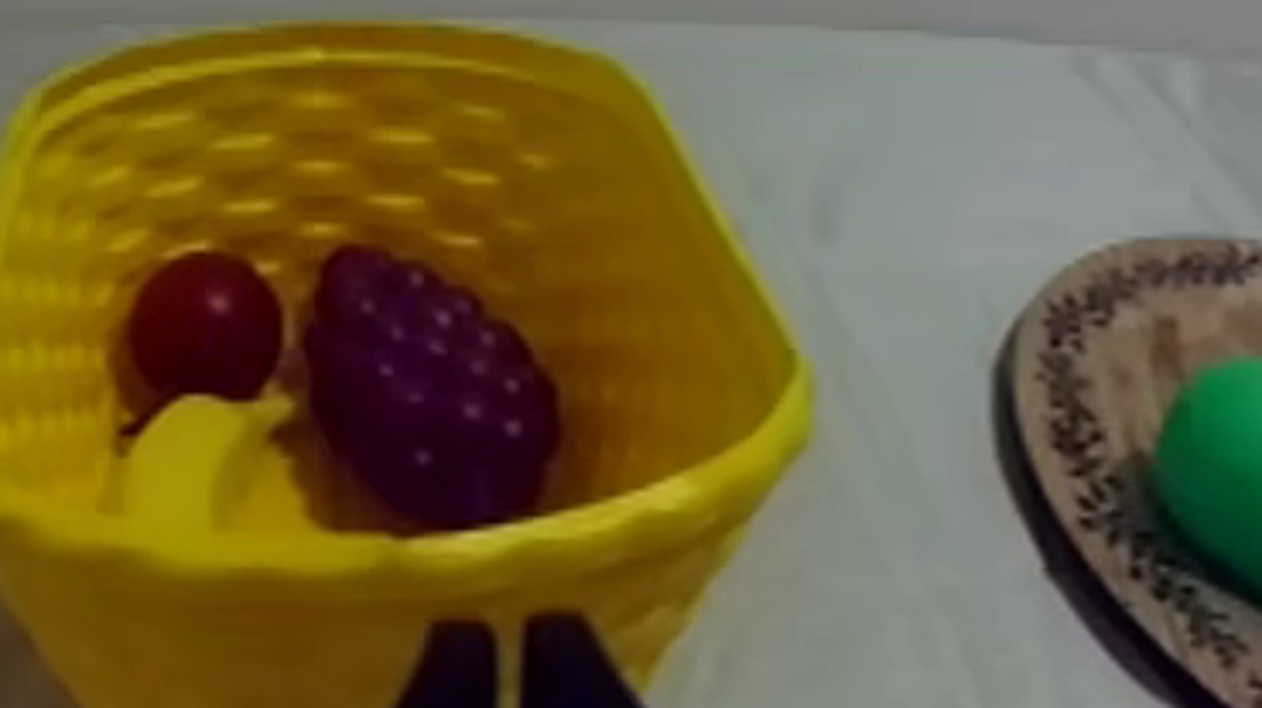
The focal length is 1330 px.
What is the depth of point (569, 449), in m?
0.39
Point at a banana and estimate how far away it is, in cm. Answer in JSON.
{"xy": [206, 463], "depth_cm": 37.0}
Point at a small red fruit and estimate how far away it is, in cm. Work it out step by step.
Position in the image: (206, 326)
Edges: (128, 346), (279, 313)
Span in the image = sqrt((279 - 128)^2 + (346 - 313)^2) = 155 px
True span ≈ 4.8 cm
Depth = focal length * true span / span in the image = 1330 * 4.8 / 155 = 41.2 cm
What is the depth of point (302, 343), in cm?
41.5
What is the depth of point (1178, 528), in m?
0.38
